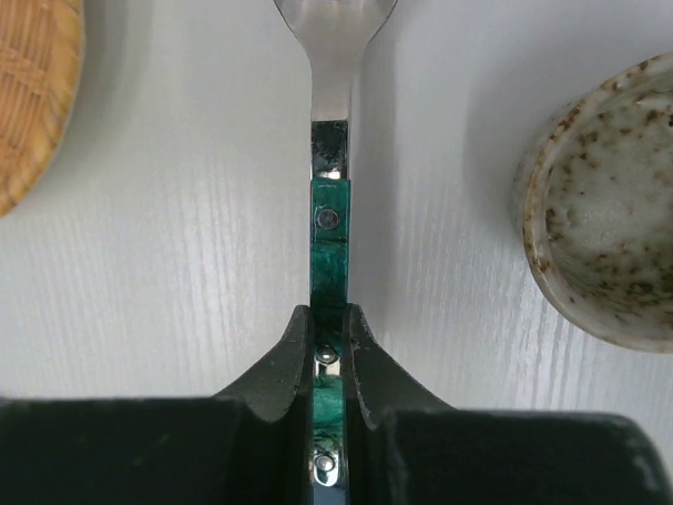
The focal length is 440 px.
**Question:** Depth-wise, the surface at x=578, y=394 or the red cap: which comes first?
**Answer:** I can't tell, because I don't see any red cap.

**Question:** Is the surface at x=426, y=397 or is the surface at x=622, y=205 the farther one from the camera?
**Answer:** Of the pair the surface at x=426, y=397 and the surface at x=622, y=205, the one farther out is the surface at x=622, y=205.

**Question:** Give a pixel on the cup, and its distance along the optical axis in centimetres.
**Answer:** x=614, y=206, 13.2 centimeters

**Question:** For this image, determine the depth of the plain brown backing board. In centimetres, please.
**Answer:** I can't answer that: there isn't a plain brown backing board in the photo.

